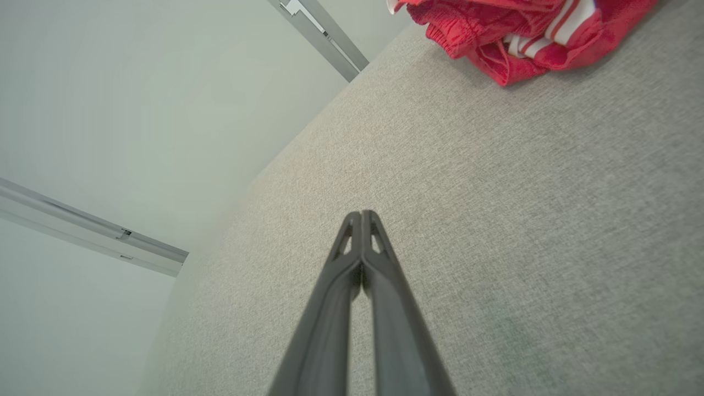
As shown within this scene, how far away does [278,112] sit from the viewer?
0.77 meters

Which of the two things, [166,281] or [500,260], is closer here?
[500,260]

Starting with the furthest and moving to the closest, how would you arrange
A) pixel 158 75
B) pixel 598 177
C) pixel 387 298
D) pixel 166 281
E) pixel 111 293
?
1. pixel 166 281
2. pixel 111 293
3. pixel 158 75
4. pixel 598 177
5. pixel 387 298

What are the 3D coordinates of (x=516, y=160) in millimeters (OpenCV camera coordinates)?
(101, -22, 165)

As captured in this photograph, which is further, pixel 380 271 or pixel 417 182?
pixel 417 182

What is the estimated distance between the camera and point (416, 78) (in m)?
0.28

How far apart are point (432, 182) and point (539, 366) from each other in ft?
0.40

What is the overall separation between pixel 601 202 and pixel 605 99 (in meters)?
0.06

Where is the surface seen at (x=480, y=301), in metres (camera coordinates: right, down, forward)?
(0.071, 0.057, 0.148)

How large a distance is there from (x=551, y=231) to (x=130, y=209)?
1.20m

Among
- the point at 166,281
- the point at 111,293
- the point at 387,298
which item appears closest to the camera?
the point at 387,298

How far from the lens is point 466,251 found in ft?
0.53

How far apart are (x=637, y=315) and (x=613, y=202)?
0.166 ft

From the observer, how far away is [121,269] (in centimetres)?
90.5

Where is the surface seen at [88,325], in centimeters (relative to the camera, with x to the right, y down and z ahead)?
(-76.3, 37.5, 75.2)

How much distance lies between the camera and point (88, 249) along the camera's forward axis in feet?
2.86

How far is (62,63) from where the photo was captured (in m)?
0.61

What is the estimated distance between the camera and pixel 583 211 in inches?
5.21

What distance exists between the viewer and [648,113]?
0.422 feet

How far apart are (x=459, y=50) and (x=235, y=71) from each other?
2.160 feet

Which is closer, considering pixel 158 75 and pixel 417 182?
pixel 417 182

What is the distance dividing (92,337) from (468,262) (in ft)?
3.51

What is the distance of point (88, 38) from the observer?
1.915 ft
